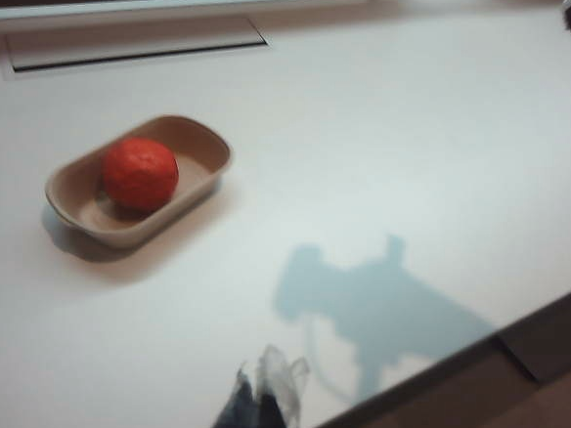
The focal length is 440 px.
**Question:** Does the spot at pixel column 466, row 152 or the spot at pixel column 70, row 131 sit farther from the camera?
A) the spot at pixel column 466, row 152
B) the spot at pixel column 70, row 131
**Answer:** A

**Question:** depth from camera for the spot at pixel column 293, row 208
A) 1131 mm
B) 526 mm
C) 2432 mm
**Answer:** B

**Question:** Estimate the depth separation of the spot at pixel column 459, row 140 relative to the spot at pixel column 140, row 187.
A) 145 mm
B) 234 mm
C) 90 mm
D) 378 mm
**Answer:** B

